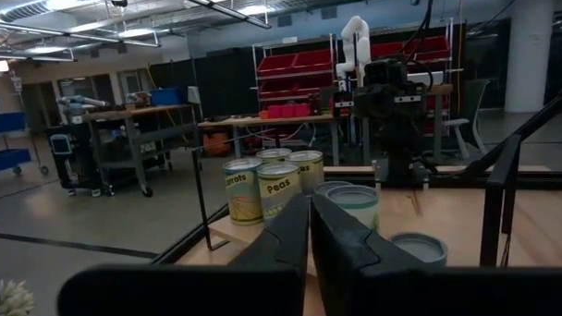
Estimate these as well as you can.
Q: Of the two, the spot at pixel 201,50 and the spot at pixel 165,215, which one is farther back?
1: the spot at pixel 165,215 2: the spot at pixel 201,50
A: 2
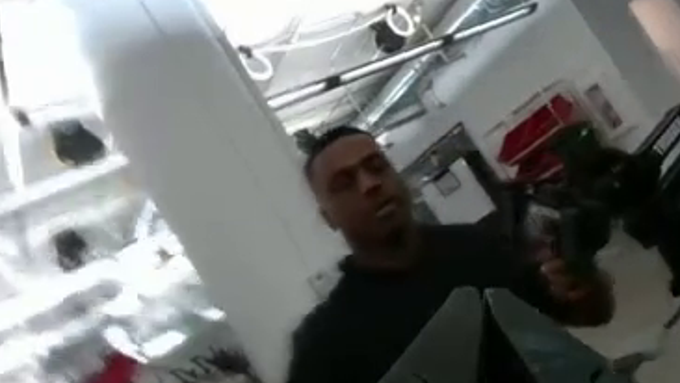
Q: Of the two, the spot at pixel 235,294 and the spot at pixel 456,365, which one is farther back?
1: the spot at pixel 235,294 2: the spot at pixel 456,365
A: 1
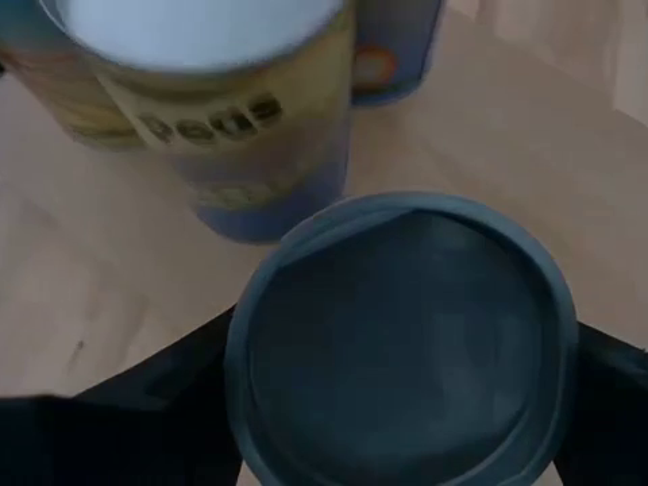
Q: Of the two, the spot at pixel 209,247 and the spot at pixel 110,88, which one is farther back?
1: the spot at pixel 110,88 2: the spot at pixel 209,247
A: 2
